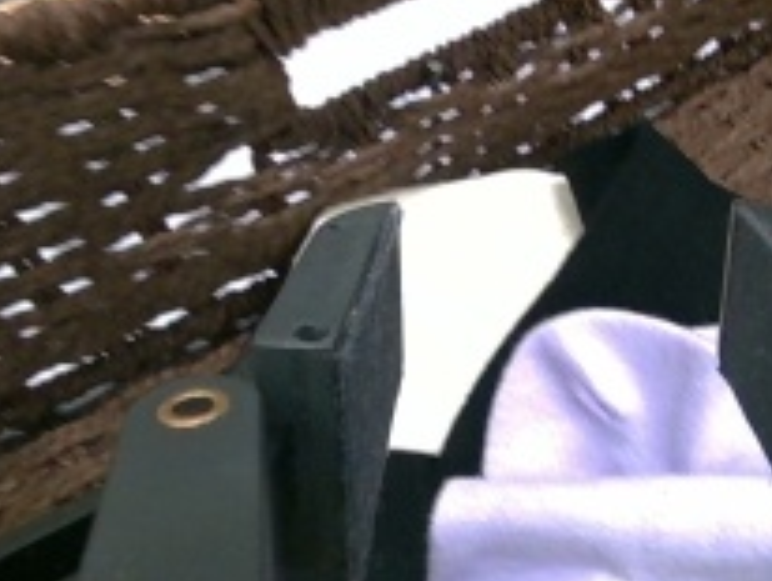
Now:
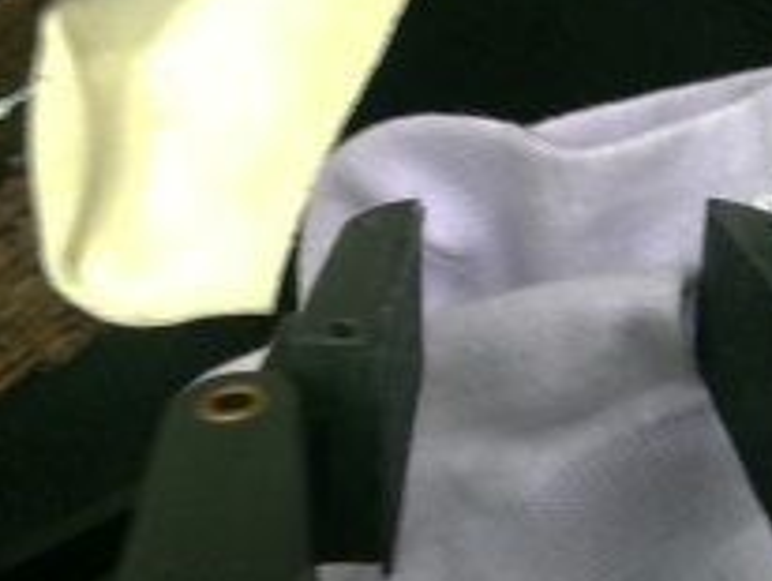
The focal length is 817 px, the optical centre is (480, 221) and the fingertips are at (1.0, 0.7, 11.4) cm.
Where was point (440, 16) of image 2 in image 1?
[595, 256]
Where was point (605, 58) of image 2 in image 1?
[707, 296]
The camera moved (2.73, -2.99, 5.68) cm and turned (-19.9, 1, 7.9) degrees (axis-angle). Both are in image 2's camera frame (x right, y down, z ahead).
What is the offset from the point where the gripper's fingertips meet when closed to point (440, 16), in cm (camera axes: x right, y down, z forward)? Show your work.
Same point in image 1: (595, 256)
Lens distortion: small
With the camera's turn undone = (595, 256) rotated by (19.9, -1, -7.9) degrees = (569, -51)
Shift in x = 569 - 440 = 129 px
Pixels from centre = 569 - 480 = 89 px
Depth = (focal length × move right - pixels from centre × move ahead) / shift = (817 × 2.73 - 89 × 5.68) / 129 = (2230.41 - 505.52) / 129 = 1724.89 / 129 = 13.4 cm
Right of the camera = (x - centre x) × depth / focal length = (440 - 480) × 13.4 / 817 = -0.7 cm
Down from the camera = (y - centre y) × depth / focal length = (16 - 221) × 13.4 / 817 = -3.4 cm
Offset = (right, down, depth) - fingertips = (-0.7, -3.4, 13.4) - (1.0, 0.7, 11.4) = (-1.7, -4.1, 2.0) cm
Is that point where the fingertips would close? no
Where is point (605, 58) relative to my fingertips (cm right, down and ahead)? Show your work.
Same point in image 1: (707, 296)
Lens distortion: small
With the camera's turn undone = (707, 296) rotated by (19.9, -1, -7.9) degrees = (688, -24)
Shift in x = 688 - 605 = 83 px
Pixels from centre = 688 - 480 = 208 px
Depth = (focal length × move right - pixels from centre × move ahead) / shift = (817 × 2.73 - 208 × 5.68) / 83 = (2230.41 - 1181.44) / 83 = 1048.97 / 83 = 12.6 cm
Right of the camera = (x - centre x) × depth / focal length = (605 - 480) × 12.6 / 817 = 1.9 cm
Down from the camera = (y - centre y) × depth / focal length = (58 - 221) × 12.6 / 817 = -2.5 cm
Offset = (right, down, depth) - fingertips = (1.9, -2.5, 12.6) - (1.0, 0.7, 11.4) = (0.9, -3.2, 1.2) cm
Is that point where the fingertips would close? no
